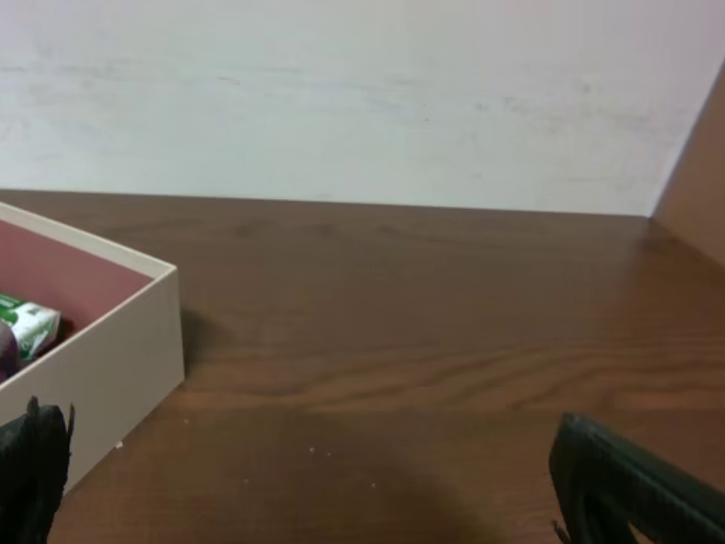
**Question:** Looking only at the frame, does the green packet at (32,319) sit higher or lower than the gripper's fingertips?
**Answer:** higher

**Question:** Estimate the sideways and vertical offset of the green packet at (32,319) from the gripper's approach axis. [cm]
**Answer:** 19.3 left, then 10.1 down

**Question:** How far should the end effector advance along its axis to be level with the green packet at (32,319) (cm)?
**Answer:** 22.1

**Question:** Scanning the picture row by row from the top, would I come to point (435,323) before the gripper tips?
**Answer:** yes

